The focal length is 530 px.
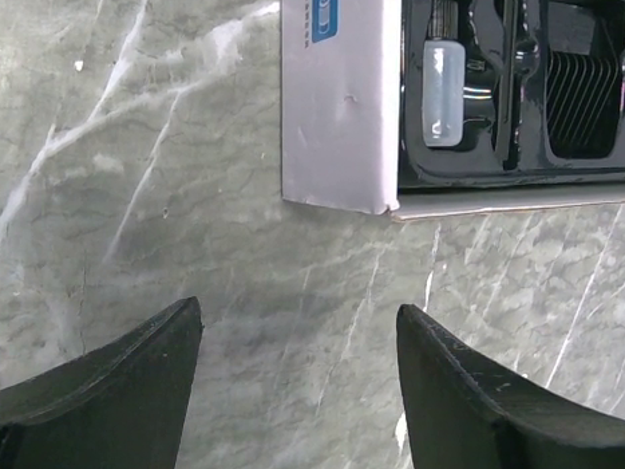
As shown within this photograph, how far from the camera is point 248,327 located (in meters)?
0.20

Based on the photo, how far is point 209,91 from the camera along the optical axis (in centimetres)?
17.7

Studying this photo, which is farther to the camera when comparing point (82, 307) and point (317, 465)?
point (317, 465)

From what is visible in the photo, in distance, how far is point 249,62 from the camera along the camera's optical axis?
7.18 inches

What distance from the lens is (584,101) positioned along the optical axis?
8.16 inches

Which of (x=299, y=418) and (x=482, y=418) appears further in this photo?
(x=299, y=418)

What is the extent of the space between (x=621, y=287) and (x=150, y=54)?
31.4cm

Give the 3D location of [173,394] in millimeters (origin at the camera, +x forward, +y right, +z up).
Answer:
(122, -33, -38)

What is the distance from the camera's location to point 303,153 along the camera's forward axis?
0.18 m

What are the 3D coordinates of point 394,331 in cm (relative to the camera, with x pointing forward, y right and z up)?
(23.4, 3.7, -4.4)

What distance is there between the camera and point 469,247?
9.93 inches

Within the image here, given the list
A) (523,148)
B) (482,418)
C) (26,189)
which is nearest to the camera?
(482,418)

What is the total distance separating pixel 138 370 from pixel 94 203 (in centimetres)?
8.0

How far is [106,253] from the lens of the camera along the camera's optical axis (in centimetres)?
16.6

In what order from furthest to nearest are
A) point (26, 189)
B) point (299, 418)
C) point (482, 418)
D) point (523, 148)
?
point (299, 418) → point (523, 148) → point (26, 189) → point (482, 418)

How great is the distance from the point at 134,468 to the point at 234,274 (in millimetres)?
97

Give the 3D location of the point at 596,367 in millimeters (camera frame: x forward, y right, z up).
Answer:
(329, 182, -86)

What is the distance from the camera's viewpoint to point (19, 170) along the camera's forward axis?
15.1 centimetres

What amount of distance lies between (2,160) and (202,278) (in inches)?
2.78

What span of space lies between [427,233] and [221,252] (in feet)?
0.32

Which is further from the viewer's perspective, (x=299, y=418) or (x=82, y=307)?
(x=299, y=418)

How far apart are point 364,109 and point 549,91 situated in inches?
3.51

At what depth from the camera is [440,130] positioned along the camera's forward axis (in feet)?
0.53
